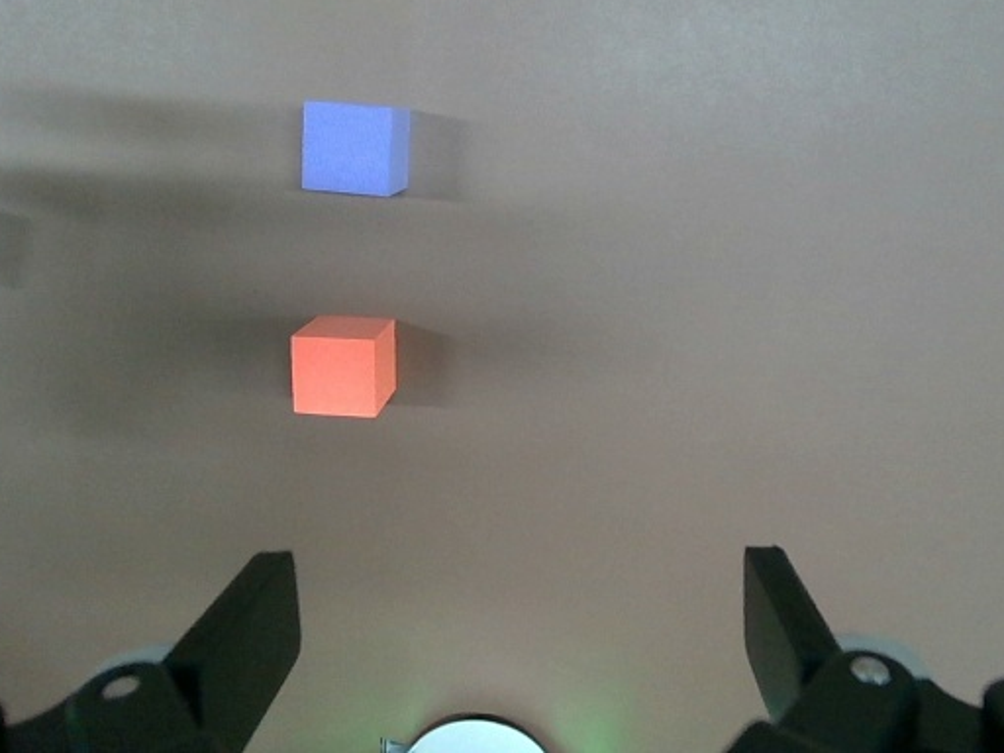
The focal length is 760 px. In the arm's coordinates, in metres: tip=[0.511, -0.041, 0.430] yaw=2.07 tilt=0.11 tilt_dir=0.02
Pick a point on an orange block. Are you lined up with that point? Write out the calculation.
Orange block: at (344, 365)
Going straight down, the gripper lands at: (580, 244)
Gap right in the picture ≈ -0.170 m
Gap up in the picture ≈ -0.077 m
Picture right, in the arm's axes = (cos(yaw), sin(yaw)) = (cos(2.07), sin(2.07)) = (-0.479, 0.878)
Picture up, in the arm's axes = (-sin(yaw), cos(yaw)) = (-0.878, -0.479)
Move = gap right * picture right + gap up * picture up = -0.170 * (-0.479, 0.878) + (-0.077) * (-0.878, -0.479) = (0.149, -0.112) m
New position = tip + move = (0.511, -0.041) + (0.149, -0.112) = (0.660, -0.153) m
Distance to move = sqrt(0.149^2 + (-0.112)^2) = 0.186 m
Lined up (within 0.02 m)? 0.186 >= 0.02, so no
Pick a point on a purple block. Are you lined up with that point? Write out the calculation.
Purple block: at (355, 146)
Going straight down, the gripper lands at: (580, 244)
Gap right in the picture ≈ -0.148 m
Gap up in the picture ≈ 0.079 m
Picture right, in the arm's axes = (cos(yaw), sin(yaw)) = (cos(2.07), sin(2.07)) = (-0.479, 0.878)
Picture up, in the arm's axes = (-sin(yaw), cos(yaw)) = (-0.878, -0.479)
Move = gap right * picture right + gap up * picture up = -0.148 * (-0.479, 0.878) + 0.079 * (-0.878, -0.479) = (0.002, -0.168) m
New position = tip + move = (0.511, -0.041) + (0.002, -0.168) = (0.513, -0.209) m
Distance to move = sqrt(0.002^2 + (-0.168)^2) = 0.168 m
Lined up (within 0.02 m)? 0.168 >= 0.02, so no
